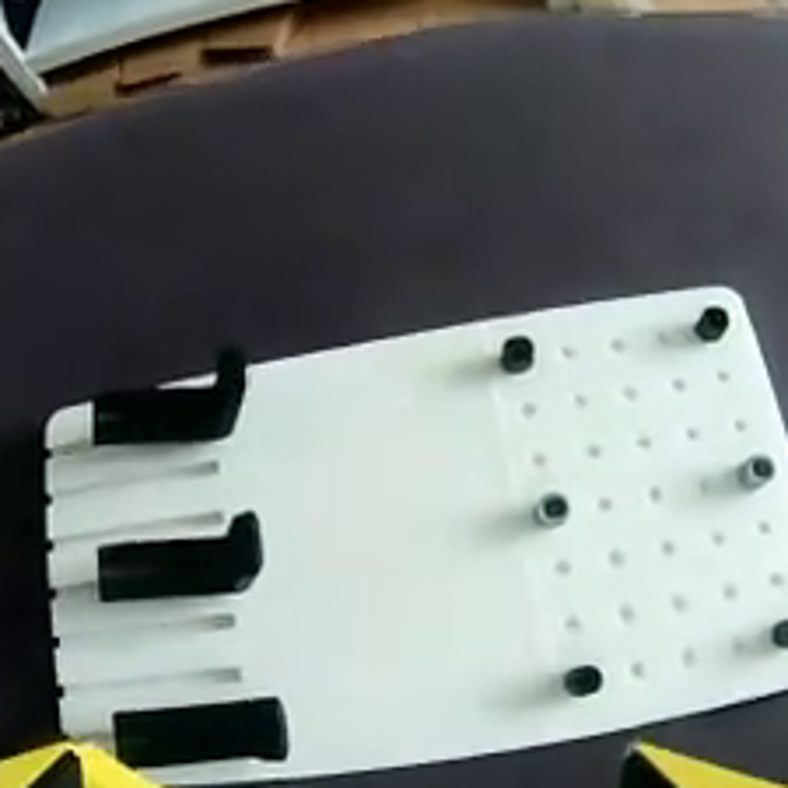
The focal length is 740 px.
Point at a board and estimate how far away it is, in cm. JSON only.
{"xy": [383, 495], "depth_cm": 27.1}
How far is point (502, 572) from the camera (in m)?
0.26
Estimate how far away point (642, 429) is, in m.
0.26
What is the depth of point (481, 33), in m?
0.33
